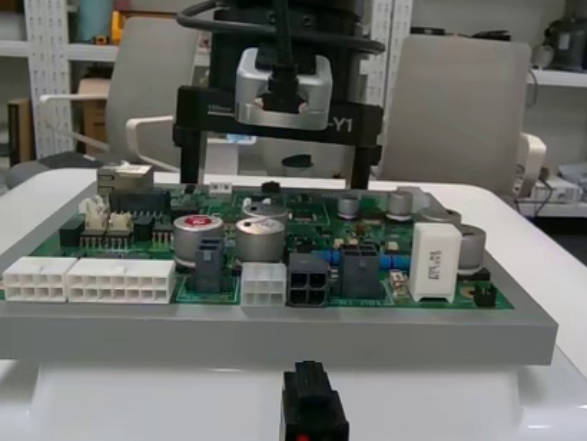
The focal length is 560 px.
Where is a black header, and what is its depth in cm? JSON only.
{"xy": [309, 287], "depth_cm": 18.1}
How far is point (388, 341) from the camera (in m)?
0.176
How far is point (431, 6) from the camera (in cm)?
275.1
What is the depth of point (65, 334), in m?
0.168
